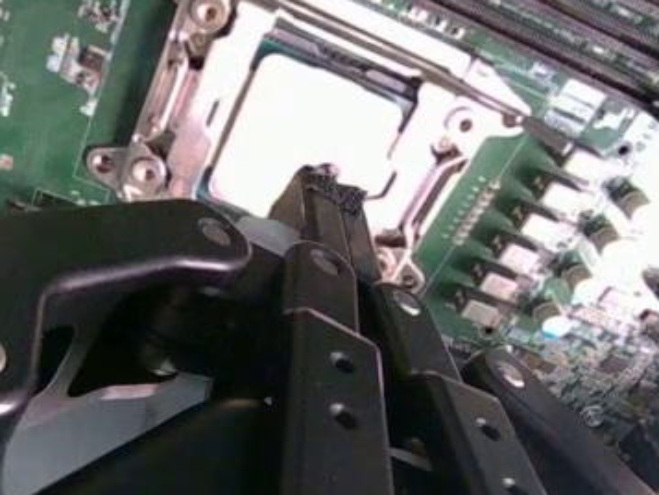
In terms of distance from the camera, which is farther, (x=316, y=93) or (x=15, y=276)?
(x=316, y=93)

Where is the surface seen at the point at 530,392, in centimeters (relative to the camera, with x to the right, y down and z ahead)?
(3.2, 2.3, 11.8)

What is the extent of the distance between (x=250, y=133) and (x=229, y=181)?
0.048ft

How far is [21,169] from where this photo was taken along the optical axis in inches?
7.76

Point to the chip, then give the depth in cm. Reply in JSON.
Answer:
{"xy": [311, 126], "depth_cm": 18.5}

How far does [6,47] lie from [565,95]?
14.3cm

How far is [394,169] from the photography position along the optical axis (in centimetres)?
19.4

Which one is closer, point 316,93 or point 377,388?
point 377,388

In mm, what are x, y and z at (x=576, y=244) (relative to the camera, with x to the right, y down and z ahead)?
(70, -1, 216)

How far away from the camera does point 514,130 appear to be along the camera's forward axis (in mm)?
197

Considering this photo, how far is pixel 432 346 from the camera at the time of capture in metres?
0.115

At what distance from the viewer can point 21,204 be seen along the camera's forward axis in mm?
202

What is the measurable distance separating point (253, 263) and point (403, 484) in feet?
0.148

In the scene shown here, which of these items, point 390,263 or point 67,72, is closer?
point 67,72

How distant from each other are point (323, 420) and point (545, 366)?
173 mm

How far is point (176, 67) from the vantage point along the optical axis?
0.584ft

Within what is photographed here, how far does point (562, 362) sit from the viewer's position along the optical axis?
0.240 m

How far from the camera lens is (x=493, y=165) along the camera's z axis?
0.663 ft
